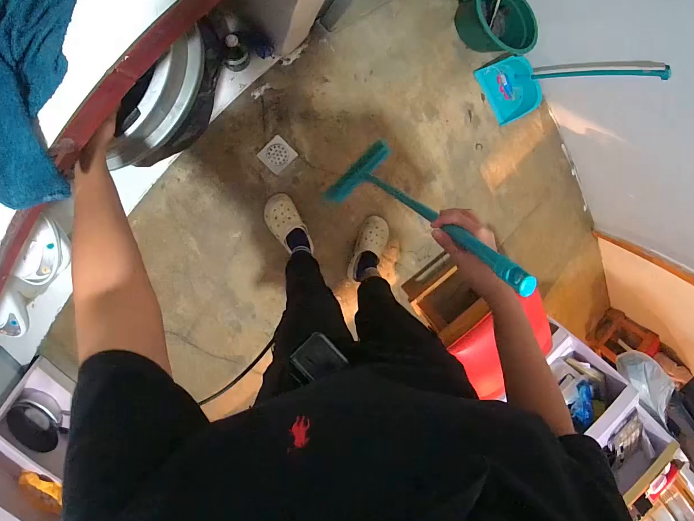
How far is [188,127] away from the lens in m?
0.630

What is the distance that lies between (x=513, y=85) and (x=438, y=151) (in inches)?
19.65

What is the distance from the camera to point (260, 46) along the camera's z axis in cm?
86.8

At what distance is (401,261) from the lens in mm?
1346

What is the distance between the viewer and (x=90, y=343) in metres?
0.218

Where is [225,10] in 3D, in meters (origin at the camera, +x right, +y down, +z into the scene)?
(-0.369, -0.852, 0.895)

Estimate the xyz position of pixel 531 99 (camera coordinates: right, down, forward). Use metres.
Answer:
(0.827, -0.689, 1.239)

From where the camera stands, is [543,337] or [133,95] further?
[543,337]

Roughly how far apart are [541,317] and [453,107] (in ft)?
2.659

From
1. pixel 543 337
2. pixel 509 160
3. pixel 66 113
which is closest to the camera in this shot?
pixel 66 113

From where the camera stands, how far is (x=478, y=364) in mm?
814

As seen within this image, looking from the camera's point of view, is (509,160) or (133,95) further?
(509,160)

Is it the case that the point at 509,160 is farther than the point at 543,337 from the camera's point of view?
Yes

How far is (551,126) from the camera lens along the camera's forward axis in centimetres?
136.2

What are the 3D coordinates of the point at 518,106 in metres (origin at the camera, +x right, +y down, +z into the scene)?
(0.752, -0.645, 1.240)

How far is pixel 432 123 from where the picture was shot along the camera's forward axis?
119.4cm

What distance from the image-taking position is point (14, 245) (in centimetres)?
23.7

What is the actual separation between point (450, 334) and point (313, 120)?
0.813 metres

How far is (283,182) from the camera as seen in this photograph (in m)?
1.122

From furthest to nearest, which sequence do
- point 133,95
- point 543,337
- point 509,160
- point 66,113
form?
point 509,160 > point 543,337 > point 133,95 > point 66,113

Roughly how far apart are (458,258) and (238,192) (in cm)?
86.7

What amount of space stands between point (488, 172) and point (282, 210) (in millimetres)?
847

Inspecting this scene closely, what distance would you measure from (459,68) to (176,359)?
164.9cm
